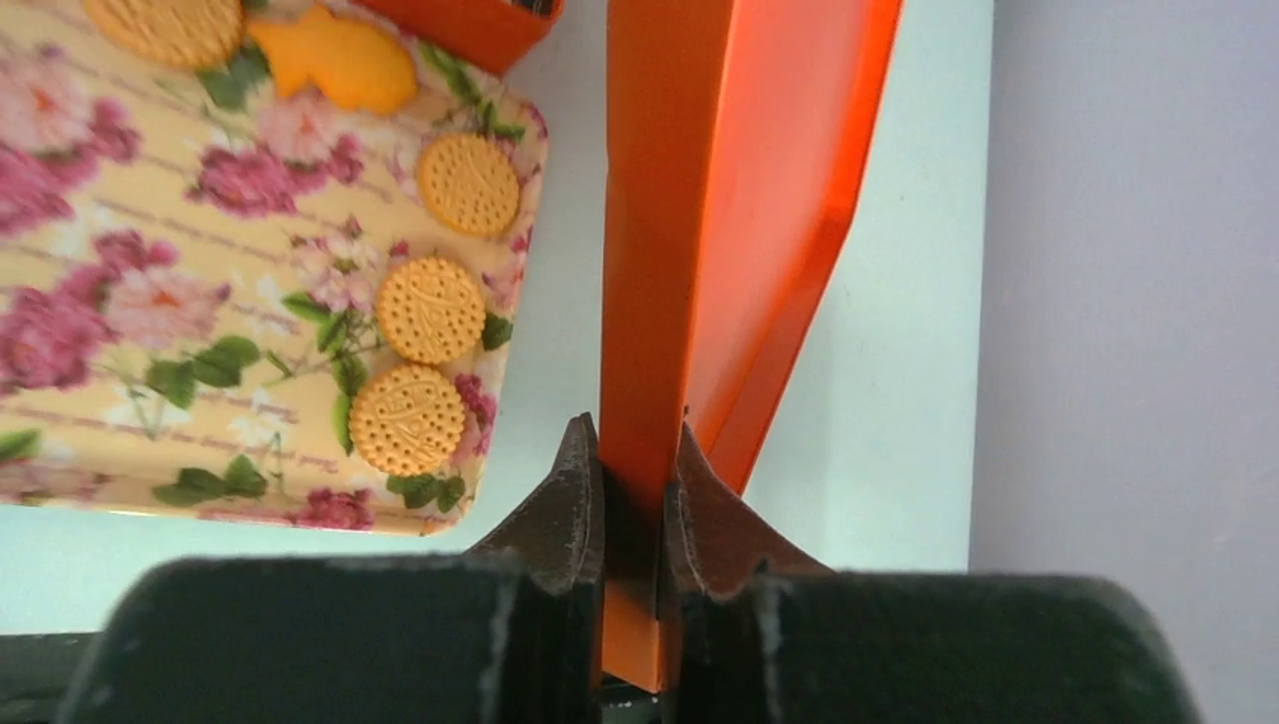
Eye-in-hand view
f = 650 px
- Provide the 3D position vector of the round golden cookie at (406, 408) in the camera's frame, axes x forward, y left, z up, in cm.
= (27.7, 10.2, -2.0)
